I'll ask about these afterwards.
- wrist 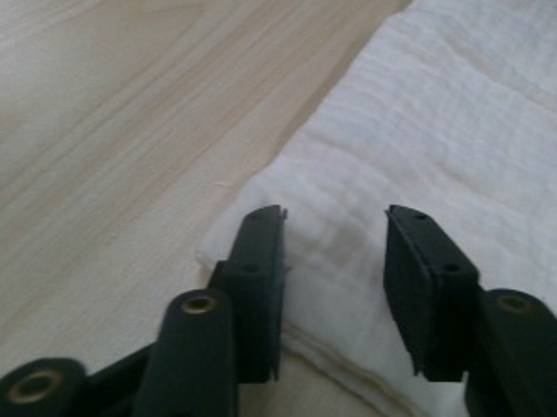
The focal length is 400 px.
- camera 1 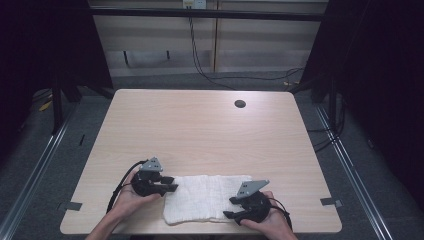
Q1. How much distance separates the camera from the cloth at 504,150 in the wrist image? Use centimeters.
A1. 14.6cm

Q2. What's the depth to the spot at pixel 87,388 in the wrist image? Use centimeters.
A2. 5.8cm

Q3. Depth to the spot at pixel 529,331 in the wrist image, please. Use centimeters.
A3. 6.0cm

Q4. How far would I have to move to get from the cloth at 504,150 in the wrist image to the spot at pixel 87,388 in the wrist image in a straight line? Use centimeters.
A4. 14.9cm

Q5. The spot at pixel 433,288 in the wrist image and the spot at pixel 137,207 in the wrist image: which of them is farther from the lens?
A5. the spot at pixel 137,207 in the wrist image

